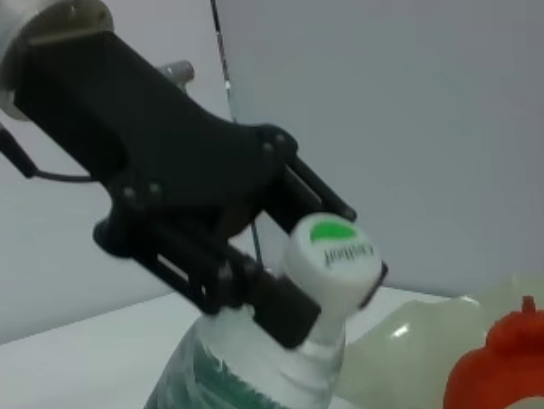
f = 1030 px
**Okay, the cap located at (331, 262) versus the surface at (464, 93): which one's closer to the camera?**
The cap located at (331, 262) is closest.

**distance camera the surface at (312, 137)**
The surface at (312, 137) sits about 898 mm away.

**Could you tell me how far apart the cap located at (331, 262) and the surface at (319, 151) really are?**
Approximately 550 mm.

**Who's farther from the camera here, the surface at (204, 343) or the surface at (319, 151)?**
It's the surface at (319, 151).

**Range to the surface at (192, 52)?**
That's 969 mm.

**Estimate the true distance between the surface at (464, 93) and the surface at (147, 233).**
Looks like 433 mm.

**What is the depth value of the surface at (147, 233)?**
Looks like 346 mm.

